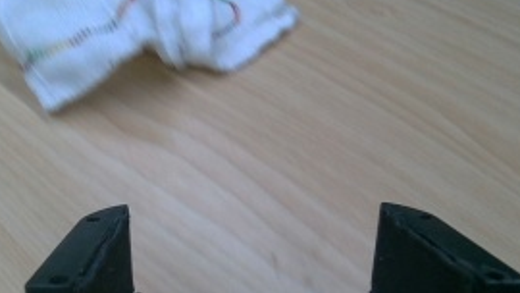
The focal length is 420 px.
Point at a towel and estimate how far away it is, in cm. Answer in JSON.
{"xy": [78, 20], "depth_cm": 21.2}
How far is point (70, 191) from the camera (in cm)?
18.2
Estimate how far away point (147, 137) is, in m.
0.202
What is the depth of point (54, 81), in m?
0.211
